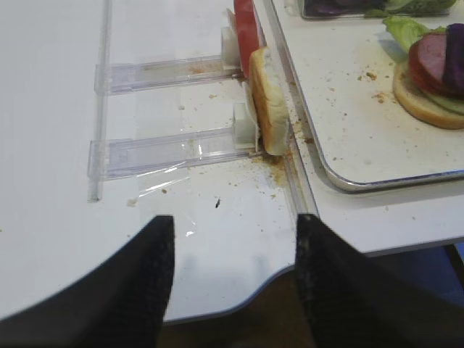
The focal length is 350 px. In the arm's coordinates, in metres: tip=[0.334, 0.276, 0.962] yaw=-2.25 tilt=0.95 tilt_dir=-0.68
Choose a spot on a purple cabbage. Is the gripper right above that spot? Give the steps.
Purple cabbage: at (453, 75)
Spot straight below the gripper: (234, 320)
Offset right in the picture ≈ 0.188 m
Offset up in the picture ≈ 0.180 m
Picture right, in the arm's axes = (cos(yaw), sin(yaw)) = (cos(-2.25), sin(-2.25)) = (-0.628, -0.778)
Picture up, in the arm's axes = (-sin(yaw), cos(yaw)) = (0.778, -0.628)
Move = offset right × picture right + offset up × picture up = 0.188 × (-0.628, -0.778) + 0.180 × (0.778, -0.628) = (0.022, -0.259) m
Target = tip + move = (0.334, 0.276) + (0.022, -0.259) = (0.356, 0.017) m
Distance to move = √(0.022² + (-0.259)²) = 0.260 m
Lined up (within 0.02 m)? 0.260 ≥ 0.02, so no
